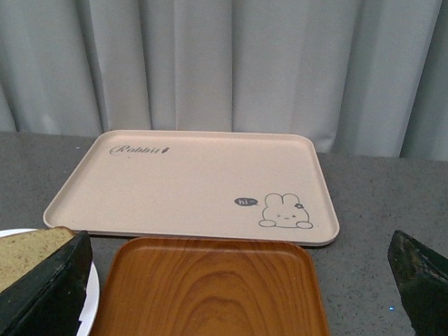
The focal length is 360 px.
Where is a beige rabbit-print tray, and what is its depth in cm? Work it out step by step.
Position in the image: (141, 182)
Edge pixels: (69, 178), (327, 191)
Span in pixels = √((327 − 69)² + (191 − 178)²) = 258 px
Physical span ≈ 38.2 cm
Depth = focal length × physical span ÷ span in pixels = 360 × 38.2 ÷ 258 = 53.3 cm
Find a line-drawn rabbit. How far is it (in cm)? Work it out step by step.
Position in the image: (285, 211)
Edge pixels: (264, 209), (305, 211)
Span in pixels = √((305 − 264)² + (211 − 209)²) = 41 px
Physical span ≈ 5.6 cm
Depth = focal length × physical span ÷ span in pixels = 360 × 5.6 ÷ 41 = 49.2 cm
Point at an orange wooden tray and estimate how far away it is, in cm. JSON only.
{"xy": [188, 304], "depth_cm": 36.5}
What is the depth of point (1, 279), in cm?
31.6
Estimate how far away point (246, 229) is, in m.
0.458
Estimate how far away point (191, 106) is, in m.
0.624
